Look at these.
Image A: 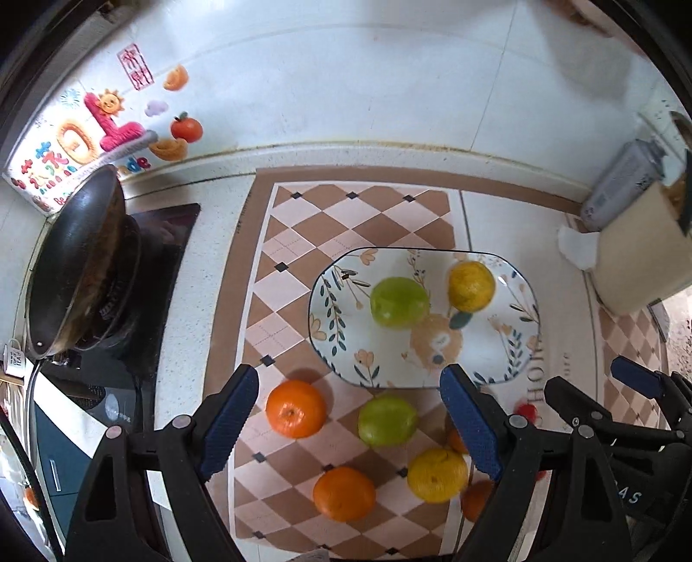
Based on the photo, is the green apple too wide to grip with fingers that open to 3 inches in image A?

Nope.

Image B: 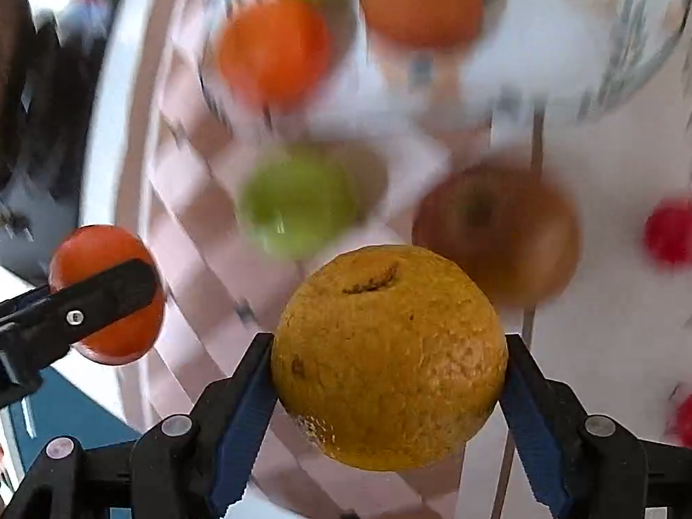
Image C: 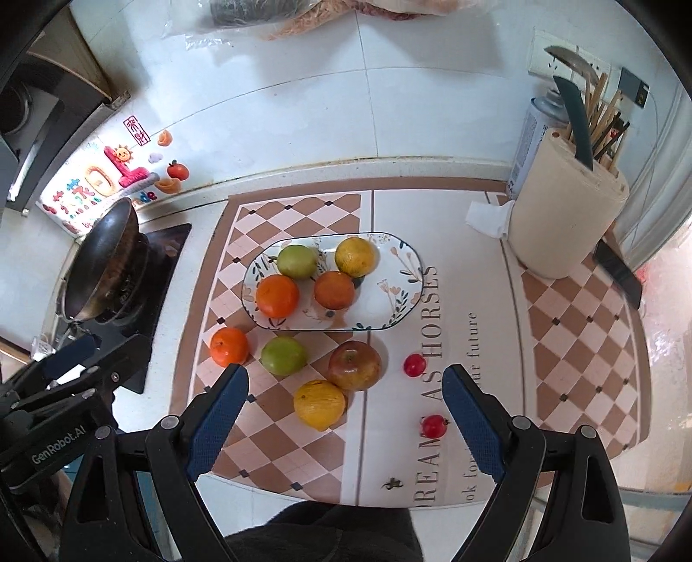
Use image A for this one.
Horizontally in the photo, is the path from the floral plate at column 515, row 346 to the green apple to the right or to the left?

left

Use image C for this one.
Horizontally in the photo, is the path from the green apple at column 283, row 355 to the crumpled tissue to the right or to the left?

right

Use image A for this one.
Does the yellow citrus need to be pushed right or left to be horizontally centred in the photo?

left

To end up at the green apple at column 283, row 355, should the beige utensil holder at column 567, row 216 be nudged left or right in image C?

left

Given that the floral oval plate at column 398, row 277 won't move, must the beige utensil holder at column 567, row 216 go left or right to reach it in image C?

left

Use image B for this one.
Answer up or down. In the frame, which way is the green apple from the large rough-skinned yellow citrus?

up

